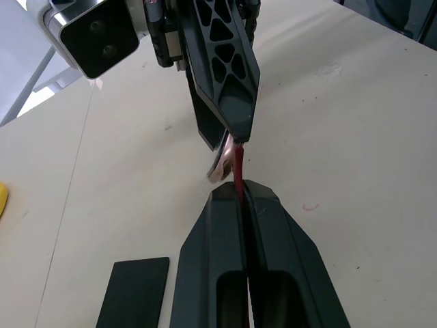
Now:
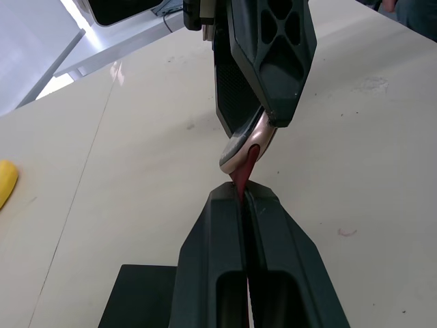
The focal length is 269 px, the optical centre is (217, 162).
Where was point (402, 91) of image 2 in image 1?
[355, 74]
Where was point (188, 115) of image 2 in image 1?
[166, 117]
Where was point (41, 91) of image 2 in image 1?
[21, 108]
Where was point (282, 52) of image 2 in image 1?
moved
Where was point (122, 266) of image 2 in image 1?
[115, 263]
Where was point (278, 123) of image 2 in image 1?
moved
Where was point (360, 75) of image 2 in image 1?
[319, 62]
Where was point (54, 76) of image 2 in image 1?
[33, 91]
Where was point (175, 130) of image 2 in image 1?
[155, 133]
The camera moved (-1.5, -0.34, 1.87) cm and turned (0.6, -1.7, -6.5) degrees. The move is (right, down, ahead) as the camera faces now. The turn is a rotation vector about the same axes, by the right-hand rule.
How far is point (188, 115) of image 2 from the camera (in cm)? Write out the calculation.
In image 1: (166, 117)
Lens distortion: small
With the camera's turn undone = (166, 117) rotated by (-0.6, 1.7, 6.5) degrees = (180, 115)
Shift in x = 180 - 188 = -8 px, too small to triangulate
Estimated depth: about 35.8 cm
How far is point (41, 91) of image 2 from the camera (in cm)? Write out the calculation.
In image 1: (21, 108)
Lens distortion: small
With the camera's turn undone = (21, 108) rotated by (-0.6, 1.7, 6.5) degrees = (40, 91)
Shift in x = 40 - 41 = -1 px, too small to triangulate
Estimated depth: about 85.9 cm
